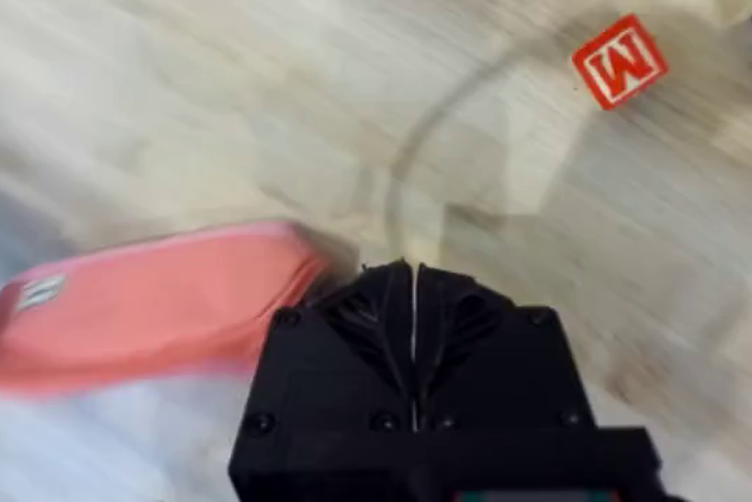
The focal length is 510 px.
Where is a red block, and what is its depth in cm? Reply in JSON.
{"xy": [619, 60], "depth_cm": 21.5}
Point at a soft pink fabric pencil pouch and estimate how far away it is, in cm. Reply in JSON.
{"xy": [150, 308], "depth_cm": 26.7}
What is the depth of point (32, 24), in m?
0.31
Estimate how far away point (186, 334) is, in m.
0.25
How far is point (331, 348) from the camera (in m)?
0.16
